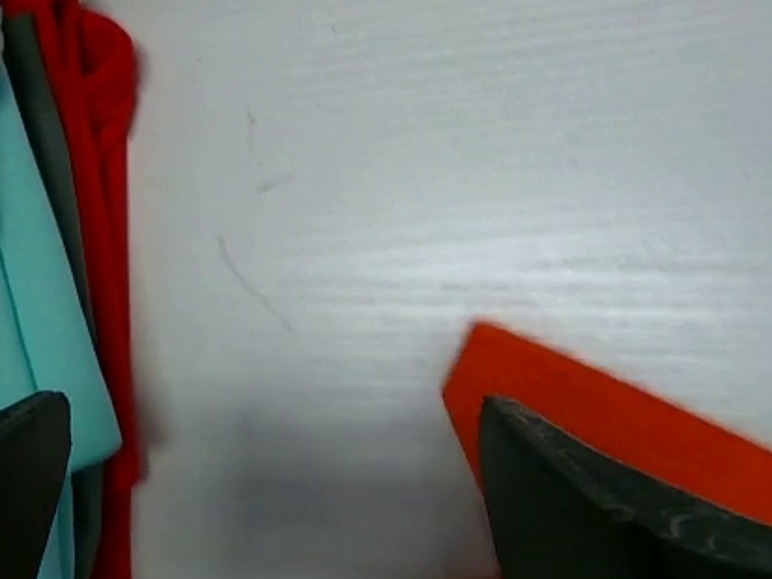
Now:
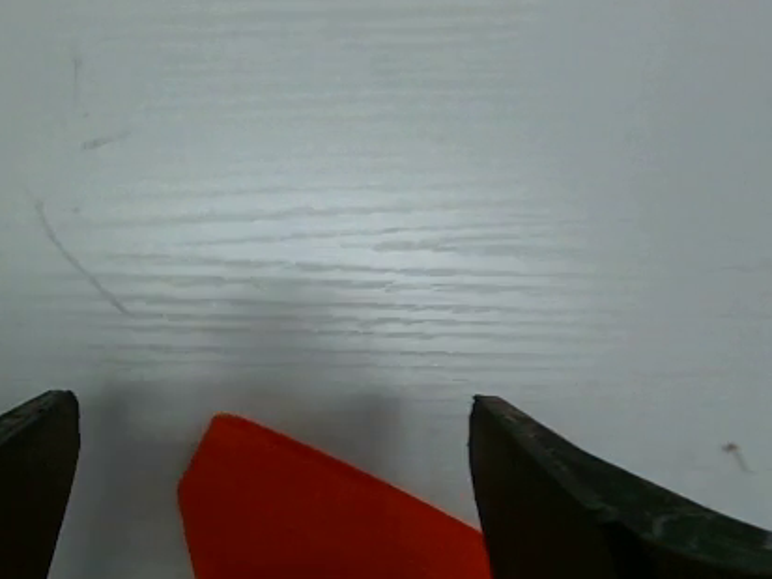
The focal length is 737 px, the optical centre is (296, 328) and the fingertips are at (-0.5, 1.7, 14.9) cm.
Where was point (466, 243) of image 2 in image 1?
[605, 261]
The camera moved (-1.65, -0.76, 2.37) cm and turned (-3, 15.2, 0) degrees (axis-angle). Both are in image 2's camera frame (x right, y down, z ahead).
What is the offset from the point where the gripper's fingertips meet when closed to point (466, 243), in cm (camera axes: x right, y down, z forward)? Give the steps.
Match in image 1: (605, 261)
Lens distortion: small
With the camera's turn undone = (605, 261) rotated by (3, -15.2, 0) degrees = (395, 228)
Disparity in x = 395 - 466 = -71 px
Pixels from centre = 395 - 296 = 99 px
Depth = (focal length × move right - pixels from centre × move ahead) / disparity = (737 × (-1.65) - 99 × 2.37) / (-71) = (-1216.05 - 234.63) / (-71) = -1450.68 / (-71) = 20.4 cm
Right of the camera = (x - centre x) × depth / focal length = (466 - 296) × 20.4 / 737 = 4.7 cm
Down from the camera = (y - centre y) × depth / focal length = (243 - 328) × 20.4 / 737 = -2.4 cm
Offset = (right, down, depth) - fingertips = (4.7, -2.4, 20.4) - (-0.5, 1.7, 14.9) = (5.2, -4.1, 5.5) cm
Between the fingers? no
